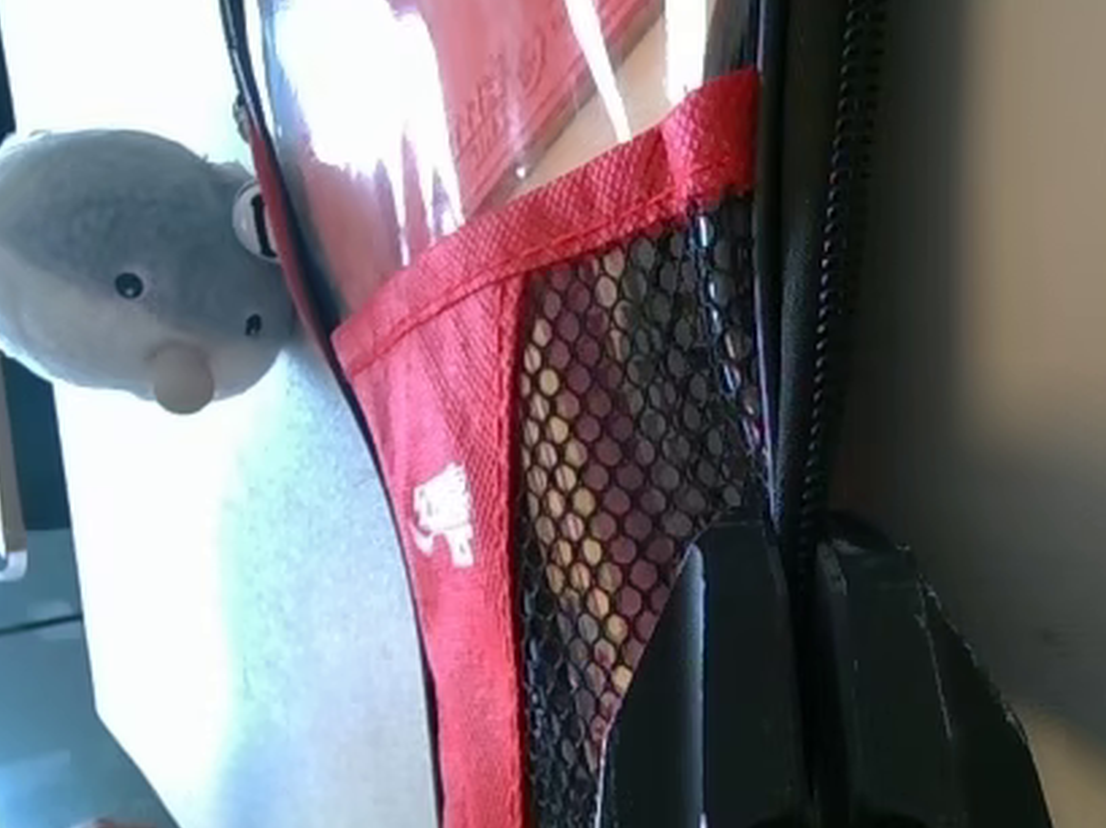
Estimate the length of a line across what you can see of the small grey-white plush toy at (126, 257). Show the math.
Real span ~ 6.7 cm
Endpoints: (93, 384), (158, 138)
Apparent span = sqrt((158 - 93)**2 + (384 - 138)**2) = 254 px
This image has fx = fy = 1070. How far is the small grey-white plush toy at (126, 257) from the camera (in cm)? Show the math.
Depth = focal length * real span / apparent span = 1070 * 6.7 / 254 = 28.2 cm
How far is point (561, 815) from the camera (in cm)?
15.7
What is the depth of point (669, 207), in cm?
13.2
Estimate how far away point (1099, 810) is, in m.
0.12
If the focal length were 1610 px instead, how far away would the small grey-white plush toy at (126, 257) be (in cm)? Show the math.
Depth = focal length * real span / apparent span = 1610 * 6.7 / 254 = 42.5 cm
